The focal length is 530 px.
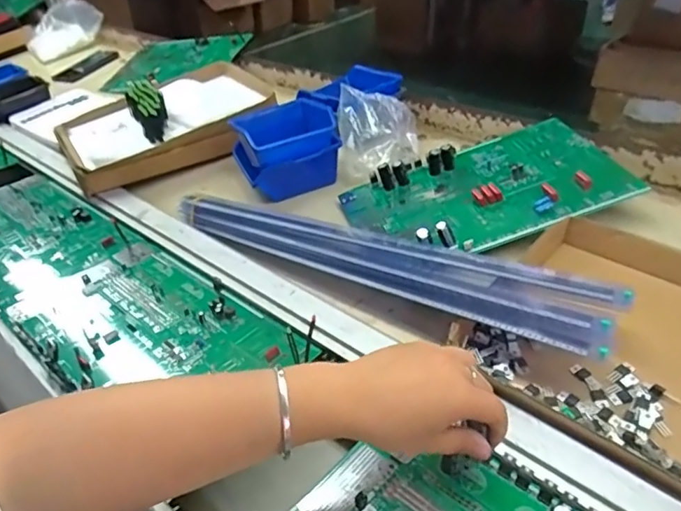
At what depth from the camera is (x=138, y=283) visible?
23.99 inches

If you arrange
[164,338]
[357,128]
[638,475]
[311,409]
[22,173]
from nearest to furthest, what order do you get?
[311,409]
[638,475]
[164,338]
[357,128]
[22,173]

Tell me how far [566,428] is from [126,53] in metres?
1.373

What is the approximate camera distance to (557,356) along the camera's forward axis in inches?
18.98

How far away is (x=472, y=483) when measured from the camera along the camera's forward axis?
39.0 centimetres

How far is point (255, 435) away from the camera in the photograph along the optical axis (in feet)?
1.016

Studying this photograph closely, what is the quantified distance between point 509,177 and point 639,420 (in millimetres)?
327

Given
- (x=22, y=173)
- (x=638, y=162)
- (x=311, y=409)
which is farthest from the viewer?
(x=22, y=173)

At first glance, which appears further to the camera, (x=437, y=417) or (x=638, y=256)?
(x=638, y=256)

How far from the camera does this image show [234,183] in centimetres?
83.7

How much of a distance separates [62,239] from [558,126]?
0.675m

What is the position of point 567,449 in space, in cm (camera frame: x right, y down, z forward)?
(16.8, 14.4, 40.0)

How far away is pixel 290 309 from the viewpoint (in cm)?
54.0

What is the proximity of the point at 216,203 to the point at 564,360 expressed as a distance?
17.52 inches

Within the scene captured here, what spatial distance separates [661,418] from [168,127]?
762 millimetres

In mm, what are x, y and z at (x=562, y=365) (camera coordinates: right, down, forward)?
(194, 96, 474)

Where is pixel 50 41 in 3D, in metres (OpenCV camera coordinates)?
(-0.888, -0.655, 1.616)

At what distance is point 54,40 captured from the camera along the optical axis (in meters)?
1.625

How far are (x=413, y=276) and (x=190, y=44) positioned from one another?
93.1cm

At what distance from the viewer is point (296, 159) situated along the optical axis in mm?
703

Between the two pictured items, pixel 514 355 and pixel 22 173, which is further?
pixel 22 173

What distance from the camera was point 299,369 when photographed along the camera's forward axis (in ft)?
1.108

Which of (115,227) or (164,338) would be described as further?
(115,227)
